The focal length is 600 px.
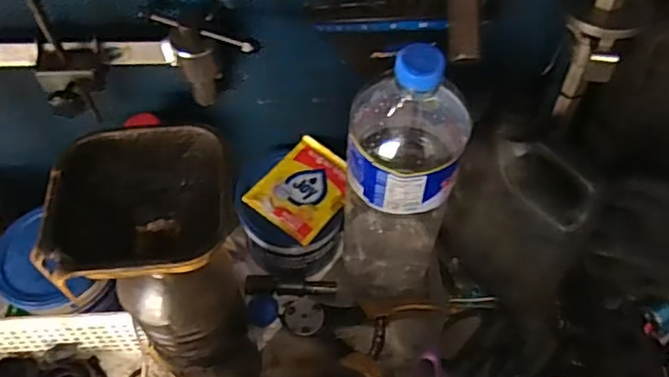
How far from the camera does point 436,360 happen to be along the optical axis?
560 mm

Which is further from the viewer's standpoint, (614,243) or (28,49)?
(614,243)

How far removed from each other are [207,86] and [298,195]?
0.14 m

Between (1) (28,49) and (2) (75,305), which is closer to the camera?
(1) (28,49)

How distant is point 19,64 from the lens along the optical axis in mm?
451

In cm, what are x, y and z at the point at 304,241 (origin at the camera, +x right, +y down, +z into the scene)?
(-2.7, 4.9, 54.7)

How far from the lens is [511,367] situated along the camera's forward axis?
22.63 inches

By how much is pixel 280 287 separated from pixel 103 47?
0.922 feet

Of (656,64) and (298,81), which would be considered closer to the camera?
(656,64)

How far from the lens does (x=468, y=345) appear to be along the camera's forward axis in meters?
0.59

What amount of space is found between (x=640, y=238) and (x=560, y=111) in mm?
125

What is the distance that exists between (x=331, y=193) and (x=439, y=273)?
5.77 inches

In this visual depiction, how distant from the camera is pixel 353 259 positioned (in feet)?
2.05

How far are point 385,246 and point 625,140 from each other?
9.89 inches

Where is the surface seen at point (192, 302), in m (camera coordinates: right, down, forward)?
(-0.090, 0.072, 0.380)

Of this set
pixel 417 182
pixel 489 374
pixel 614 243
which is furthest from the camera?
pixel 489 374

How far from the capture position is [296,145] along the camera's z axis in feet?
1.97

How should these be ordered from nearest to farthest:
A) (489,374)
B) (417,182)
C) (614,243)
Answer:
(417,182) < (614,243) < (489,374)

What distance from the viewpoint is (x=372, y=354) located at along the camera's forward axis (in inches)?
22.93

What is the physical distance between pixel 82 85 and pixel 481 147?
334mm

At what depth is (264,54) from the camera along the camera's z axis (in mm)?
520

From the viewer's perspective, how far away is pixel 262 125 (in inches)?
22.36

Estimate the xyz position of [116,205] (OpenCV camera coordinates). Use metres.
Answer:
(-0.126, 0.010, 0.347)
